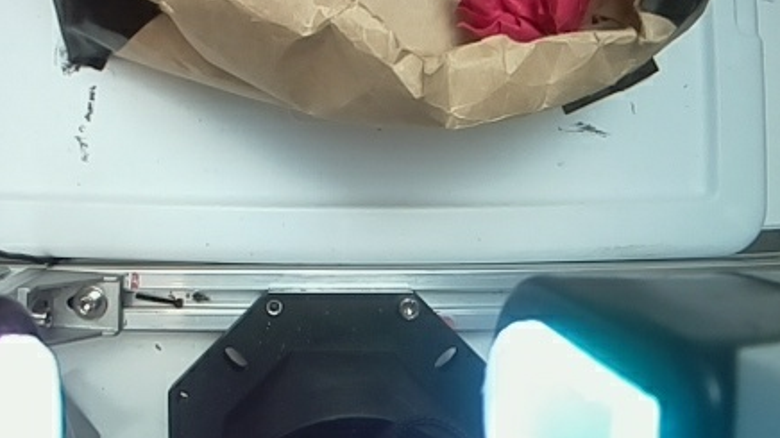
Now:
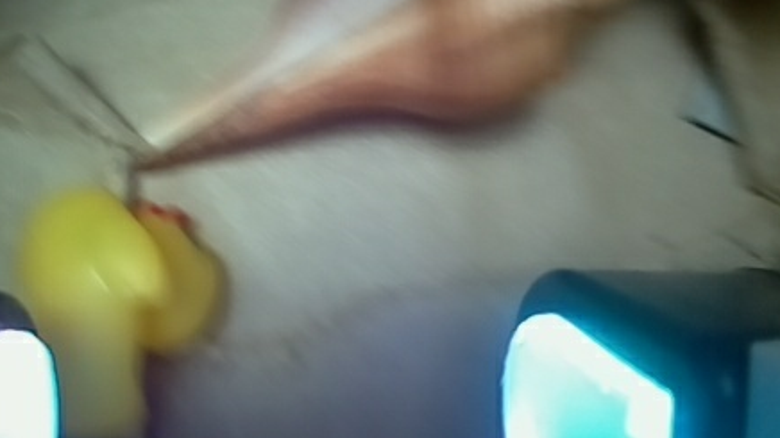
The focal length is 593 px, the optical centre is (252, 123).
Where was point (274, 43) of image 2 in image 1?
out of view
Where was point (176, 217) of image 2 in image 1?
out of view
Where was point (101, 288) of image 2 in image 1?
out of view
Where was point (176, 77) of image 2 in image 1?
out of view
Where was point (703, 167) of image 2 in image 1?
out of view
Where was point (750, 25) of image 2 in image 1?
out of view
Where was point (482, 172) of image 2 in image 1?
out of view
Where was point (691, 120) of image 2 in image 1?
out of view
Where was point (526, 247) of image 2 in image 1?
out of view
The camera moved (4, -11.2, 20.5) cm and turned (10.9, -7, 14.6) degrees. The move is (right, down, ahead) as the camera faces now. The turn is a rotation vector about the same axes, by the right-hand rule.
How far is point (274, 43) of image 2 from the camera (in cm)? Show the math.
In image 1: out of view, so can't triangulate
Depth ≈ 9.9 cm
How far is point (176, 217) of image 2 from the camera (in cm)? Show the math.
In image 1: out of view, so can't triangulate
Depth ≈ 9.9 cm
